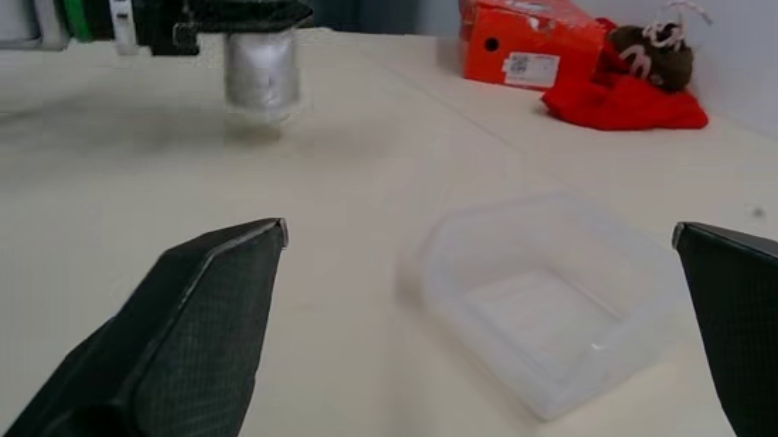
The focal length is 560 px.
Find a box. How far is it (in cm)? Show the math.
Pixel: (524, 38)
Opposite edges: (462, 29), (600, 51)
Size in the image = √((600 - 462)² + (51 - 29)²) = 140 px
Actual size ≈ 17.6 cm
Distance from the camera = focal length · actual size / size in the image = 560 · 17.6 / 140 = 70.4 cm
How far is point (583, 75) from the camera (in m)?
0.71
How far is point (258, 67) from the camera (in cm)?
39.4
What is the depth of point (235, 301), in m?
0.08
